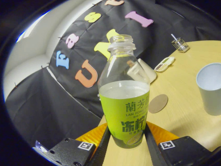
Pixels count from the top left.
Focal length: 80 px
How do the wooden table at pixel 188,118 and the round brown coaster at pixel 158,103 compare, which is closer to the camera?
wooden table
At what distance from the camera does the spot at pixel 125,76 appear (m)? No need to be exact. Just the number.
0.08
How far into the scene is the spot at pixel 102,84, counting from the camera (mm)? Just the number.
90
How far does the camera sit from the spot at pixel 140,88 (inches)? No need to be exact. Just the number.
3
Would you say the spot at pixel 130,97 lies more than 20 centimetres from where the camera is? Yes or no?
no
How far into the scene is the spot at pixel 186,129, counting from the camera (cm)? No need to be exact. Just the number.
9
